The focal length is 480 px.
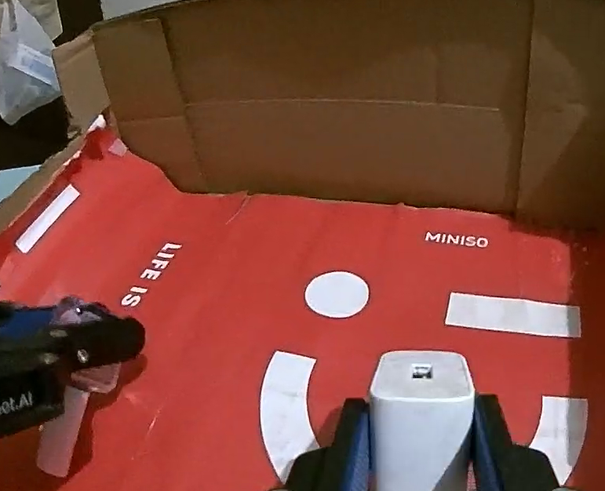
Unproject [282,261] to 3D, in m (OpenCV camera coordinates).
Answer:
(-0.011, 0.009, 0.269)

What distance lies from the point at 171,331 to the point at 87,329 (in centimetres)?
6.9

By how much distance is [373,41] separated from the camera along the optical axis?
0.762 feet

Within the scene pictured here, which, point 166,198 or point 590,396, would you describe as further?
point 166,198

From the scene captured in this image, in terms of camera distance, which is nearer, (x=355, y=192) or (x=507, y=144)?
(x=507, y=144)

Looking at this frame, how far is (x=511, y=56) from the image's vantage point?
20.7 cm

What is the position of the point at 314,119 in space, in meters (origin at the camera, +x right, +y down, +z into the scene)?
(0.005, -0.073, 0.276)

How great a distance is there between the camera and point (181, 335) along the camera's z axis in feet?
0.784

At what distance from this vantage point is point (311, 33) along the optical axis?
242mm

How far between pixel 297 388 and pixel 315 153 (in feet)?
0.483

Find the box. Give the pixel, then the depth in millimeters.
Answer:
(337,89), 258 millimeters

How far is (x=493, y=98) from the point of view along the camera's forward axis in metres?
0.224

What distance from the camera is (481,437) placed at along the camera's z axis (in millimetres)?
92

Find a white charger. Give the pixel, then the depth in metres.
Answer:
(420, 465), 0.101 metres

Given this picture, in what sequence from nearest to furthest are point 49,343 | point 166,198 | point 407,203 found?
point 49,343 < point 407,203 < point 166,198

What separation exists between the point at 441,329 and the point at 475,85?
12.5cm

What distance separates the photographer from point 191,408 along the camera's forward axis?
202 mm

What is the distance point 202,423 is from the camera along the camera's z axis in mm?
194

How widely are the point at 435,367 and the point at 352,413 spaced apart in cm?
2.5
